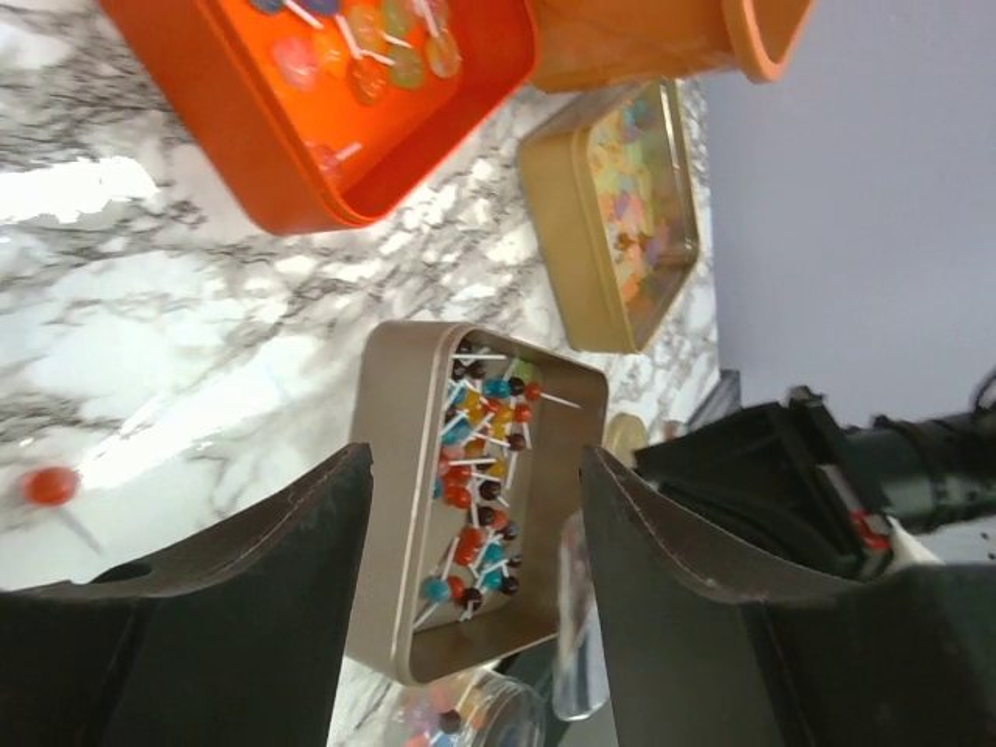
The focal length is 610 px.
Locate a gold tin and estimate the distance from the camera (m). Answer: (623, 203), 0.540 metres
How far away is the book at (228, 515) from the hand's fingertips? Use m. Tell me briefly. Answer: I don't see any book in this image.
